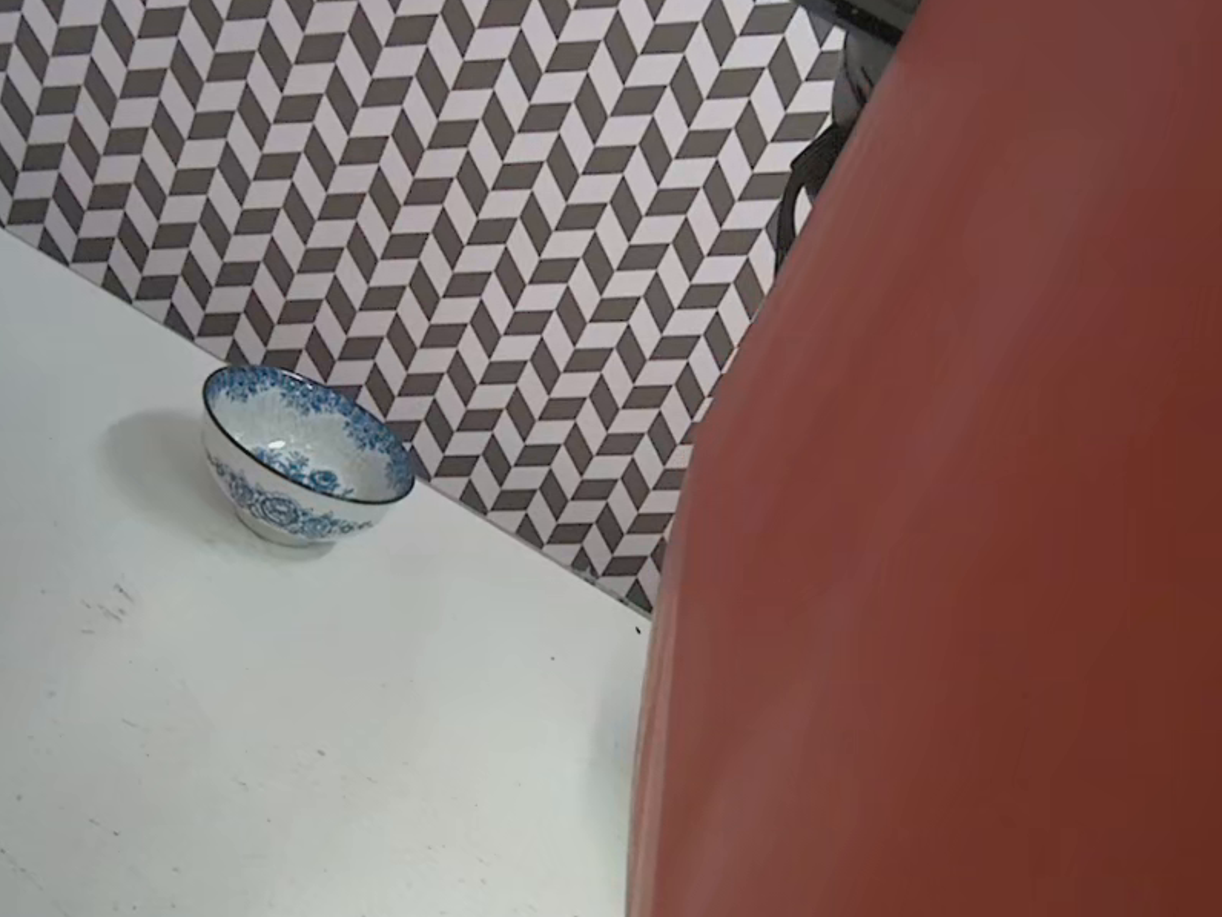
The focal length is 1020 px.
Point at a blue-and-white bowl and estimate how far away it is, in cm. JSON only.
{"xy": [298, 487], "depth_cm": 52.6}
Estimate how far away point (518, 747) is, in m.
0.54
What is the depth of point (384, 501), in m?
0.57
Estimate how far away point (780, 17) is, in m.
0.65
